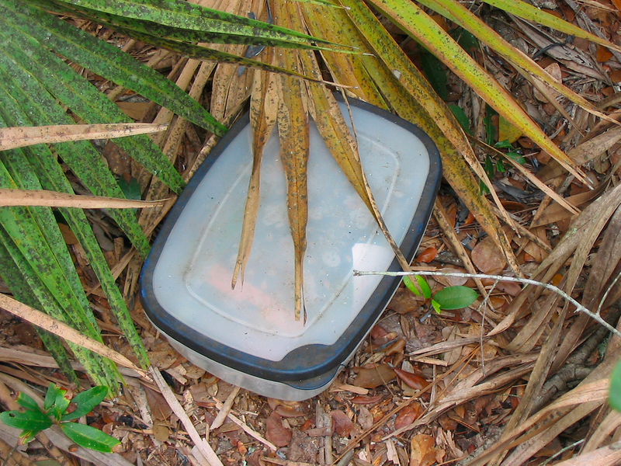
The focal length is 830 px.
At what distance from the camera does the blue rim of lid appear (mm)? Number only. 625
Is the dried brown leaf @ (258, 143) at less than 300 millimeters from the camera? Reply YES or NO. NO
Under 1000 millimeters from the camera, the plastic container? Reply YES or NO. YES
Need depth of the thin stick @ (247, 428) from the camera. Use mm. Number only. 694
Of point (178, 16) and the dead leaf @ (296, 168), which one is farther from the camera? dead leaf @ (296, 168)
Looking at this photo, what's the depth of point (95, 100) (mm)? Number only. 617
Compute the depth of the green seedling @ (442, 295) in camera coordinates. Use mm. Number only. 701
